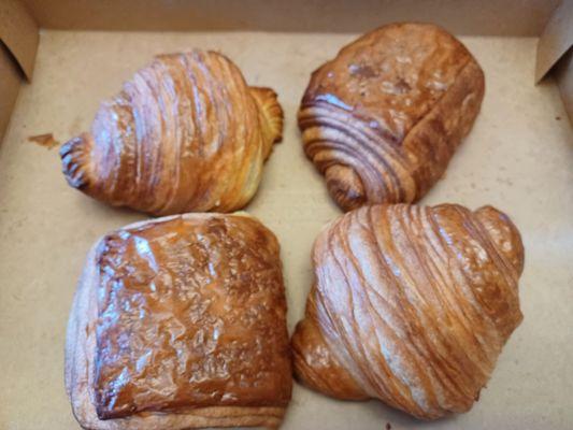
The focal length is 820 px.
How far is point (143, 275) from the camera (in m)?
0.41
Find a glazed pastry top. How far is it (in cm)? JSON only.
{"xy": [191, 318], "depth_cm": 39.9}
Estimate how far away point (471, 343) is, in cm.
39.8
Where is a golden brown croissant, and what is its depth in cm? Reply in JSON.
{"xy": [410, 305], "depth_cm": 39.7}
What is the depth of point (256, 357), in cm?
40.5
